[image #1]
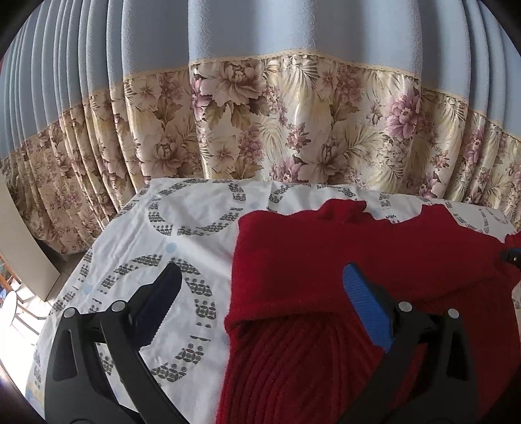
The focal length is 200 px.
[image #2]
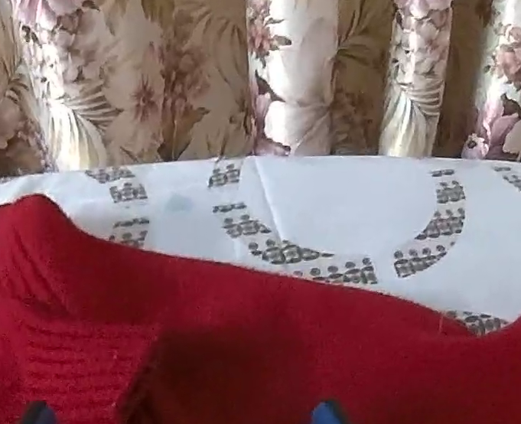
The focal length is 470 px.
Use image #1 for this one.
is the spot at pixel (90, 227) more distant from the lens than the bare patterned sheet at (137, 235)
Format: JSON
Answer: {"result": true}
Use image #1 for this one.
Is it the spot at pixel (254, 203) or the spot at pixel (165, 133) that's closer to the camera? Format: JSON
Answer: {"result": "spot at pixel (254, 203)"}
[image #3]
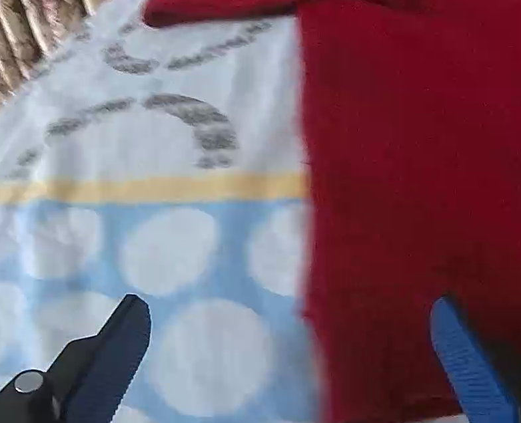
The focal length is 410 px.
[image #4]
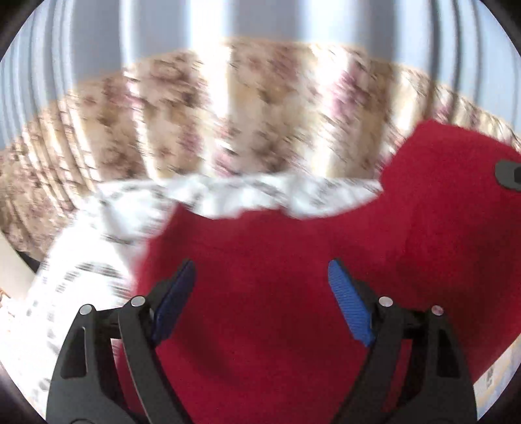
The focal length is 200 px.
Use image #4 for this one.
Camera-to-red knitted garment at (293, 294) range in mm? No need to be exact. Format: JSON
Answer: {"result_mm": 169}
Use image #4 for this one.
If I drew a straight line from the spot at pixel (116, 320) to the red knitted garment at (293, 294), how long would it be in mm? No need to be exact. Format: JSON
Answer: {"result_mm": 145}
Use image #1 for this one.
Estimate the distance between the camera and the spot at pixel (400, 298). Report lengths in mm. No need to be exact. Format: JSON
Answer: {"result_mm": 151}
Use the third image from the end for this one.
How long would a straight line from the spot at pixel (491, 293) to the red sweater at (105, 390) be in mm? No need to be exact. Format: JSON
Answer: {"result_mm": 194}
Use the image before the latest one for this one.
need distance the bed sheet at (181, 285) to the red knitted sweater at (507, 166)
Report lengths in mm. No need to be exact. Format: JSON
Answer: {"result_mm": 160}
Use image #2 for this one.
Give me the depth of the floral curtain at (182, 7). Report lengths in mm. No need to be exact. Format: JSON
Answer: {"result_mm": 442}
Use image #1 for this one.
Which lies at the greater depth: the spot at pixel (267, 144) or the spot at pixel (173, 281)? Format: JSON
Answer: {"result": "spot at pixel (267, 144)"}
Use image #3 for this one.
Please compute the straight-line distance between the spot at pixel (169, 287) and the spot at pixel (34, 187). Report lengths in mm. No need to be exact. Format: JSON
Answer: {"result_mm": 128}
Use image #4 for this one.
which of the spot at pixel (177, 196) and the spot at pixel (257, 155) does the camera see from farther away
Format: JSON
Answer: {"result": "spot at pixel (257, 155)"}
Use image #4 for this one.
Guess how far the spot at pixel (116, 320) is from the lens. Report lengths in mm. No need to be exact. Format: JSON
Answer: {"result_mm": 60}
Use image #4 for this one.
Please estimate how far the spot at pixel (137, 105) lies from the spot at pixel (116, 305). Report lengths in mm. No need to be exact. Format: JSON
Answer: {"result_mm": 430}
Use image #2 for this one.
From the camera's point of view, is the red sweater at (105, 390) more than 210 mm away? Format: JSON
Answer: {"result": false}
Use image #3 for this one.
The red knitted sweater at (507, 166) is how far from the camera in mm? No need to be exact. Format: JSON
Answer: {"result_mm": 170}
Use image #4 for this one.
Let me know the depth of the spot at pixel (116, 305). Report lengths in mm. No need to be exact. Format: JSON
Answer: {"result_mm": 168}
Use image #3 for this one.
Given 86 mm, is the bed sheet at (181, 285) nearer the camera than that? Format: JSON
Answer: {"result": false}
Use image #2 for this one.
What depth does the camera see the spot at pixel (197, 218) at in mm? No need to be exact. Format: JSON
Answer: {"result_mm": 272}
